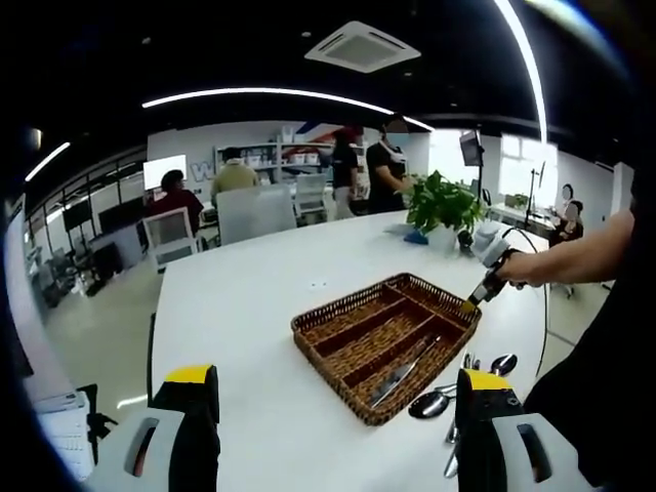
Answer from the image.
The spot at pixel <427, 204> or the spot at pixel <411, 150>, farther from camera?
spot at pixel <411, 150>
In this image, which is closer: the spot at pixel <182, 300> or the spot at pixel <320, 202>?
spot at pixel <182, 300>
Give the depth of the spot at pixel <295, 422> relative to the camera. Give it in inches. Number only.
9.9
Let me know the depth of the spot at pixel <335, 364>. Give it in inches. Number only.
14.1
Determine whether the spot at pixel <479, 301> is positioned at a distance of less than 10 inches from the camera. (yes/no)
no
